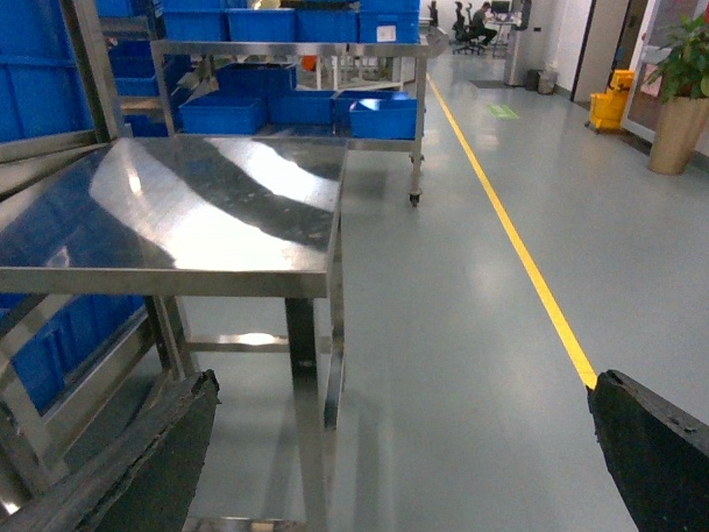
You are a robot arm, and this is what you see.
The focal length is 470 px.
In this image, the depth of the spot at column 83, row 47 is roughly 0.99 metres.
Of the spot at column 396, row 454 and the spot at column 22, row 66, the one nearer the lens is the spot at column 22, row 66.
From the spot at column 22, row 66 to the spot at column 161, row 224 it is 0.53 metres.
